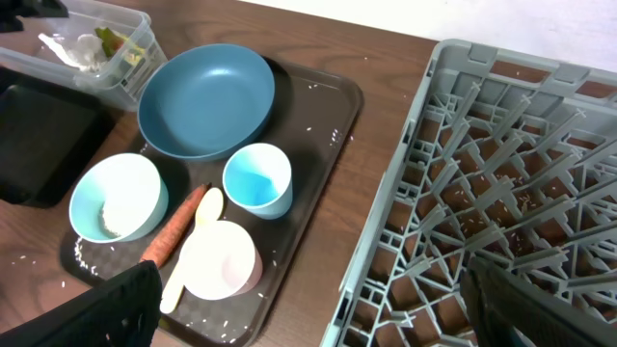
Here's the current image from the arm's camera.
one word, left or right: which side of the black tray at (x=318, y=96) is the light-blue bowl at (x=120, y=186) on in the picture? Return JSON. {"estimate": "left"}
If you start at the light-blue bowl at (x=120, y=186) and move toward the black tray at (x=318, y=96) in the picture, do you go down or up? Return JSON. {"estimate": "up"}
